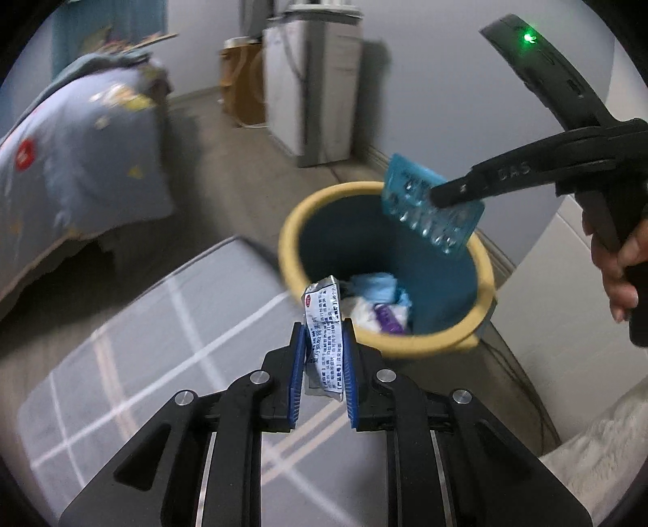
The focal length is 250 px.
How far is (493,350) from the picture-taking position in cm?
45.6

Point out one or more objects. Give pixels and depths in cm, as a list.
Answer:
- sachet (324,324): 11.9 cm
- grey rug (134,356): 20.0 cm
- brown cabinet (243,85): 101.4 cm
- blister pack (429,211): 19.1 cm
- bin (292,226): 28.1 cm

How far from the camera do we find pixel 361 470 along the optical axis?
15.5 centimetres

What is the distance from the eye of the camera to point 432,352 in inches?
7.72

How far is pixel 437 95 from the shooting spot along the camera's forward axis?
1.744 feet

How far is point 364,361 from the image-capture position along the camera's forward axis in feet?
0.277

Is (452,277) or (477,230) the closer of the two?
(452,277)

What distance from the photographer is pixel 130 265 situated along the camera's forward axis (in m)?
0.501

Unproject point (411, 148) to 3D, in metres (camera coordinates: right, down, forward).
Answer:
(0.285, -0.392, 0.718)

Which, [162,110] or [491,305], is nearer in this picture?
[491,305]

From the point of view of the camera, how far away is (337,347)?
111mm

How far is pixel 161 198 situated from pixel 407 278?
1.727 feet

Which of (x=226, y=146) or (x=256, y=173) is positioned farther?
(x=226, y=146)

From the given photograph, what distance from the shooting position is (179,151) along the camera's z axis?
3.315 feet

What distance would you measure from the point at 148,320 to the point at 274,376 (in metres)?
0.238

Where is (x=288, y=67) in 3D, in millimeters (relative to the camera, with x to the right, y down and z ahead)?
(-123, -673, 636)

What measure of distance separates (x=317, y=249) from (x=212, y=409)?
308mm

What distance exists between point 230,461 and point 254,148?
1.158 metres
